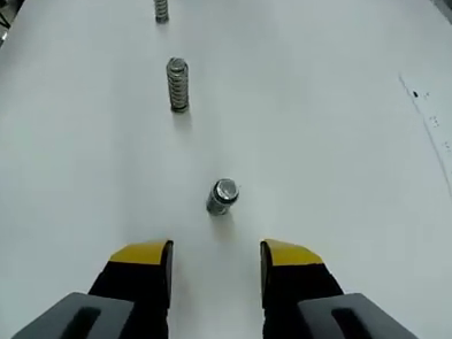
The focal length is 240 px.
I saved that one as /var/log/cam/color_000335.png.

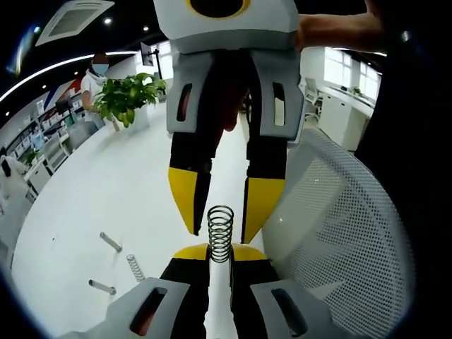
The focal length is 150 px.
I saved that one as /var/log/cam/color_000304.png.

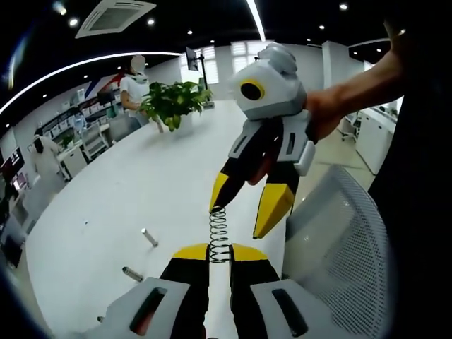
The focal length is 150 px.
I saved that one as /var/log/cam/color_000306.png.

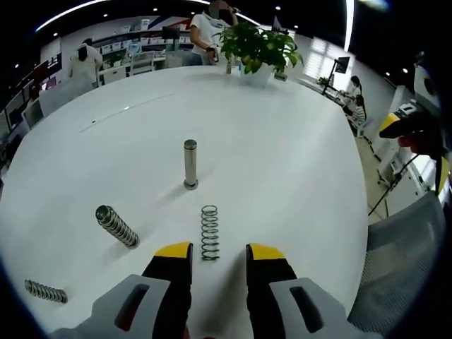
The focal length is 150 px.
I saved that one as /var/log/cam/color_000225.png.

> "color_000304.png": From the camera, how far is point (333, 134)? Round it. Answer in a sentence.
It's about 183cm away.
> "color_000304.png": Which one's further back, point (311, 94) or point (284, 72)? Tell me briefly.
Looks like point (311, 94).
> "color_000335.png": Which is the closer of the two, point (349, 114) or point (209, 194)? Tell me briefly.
Looks like point (209, 194).
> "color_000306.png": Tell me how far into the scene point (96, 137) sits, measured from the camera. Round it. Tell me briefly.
Maybe 203cm.
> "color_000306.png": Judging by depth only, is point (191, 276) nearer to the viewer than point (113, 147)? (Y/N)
Y
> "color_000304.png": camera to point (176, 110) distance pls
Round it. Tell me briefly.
About 8cm.
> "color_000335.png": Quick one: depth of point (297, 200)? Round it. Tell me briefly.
Depth: 20cm.
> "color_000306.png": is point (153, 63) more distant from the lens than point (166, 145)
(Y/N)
Y
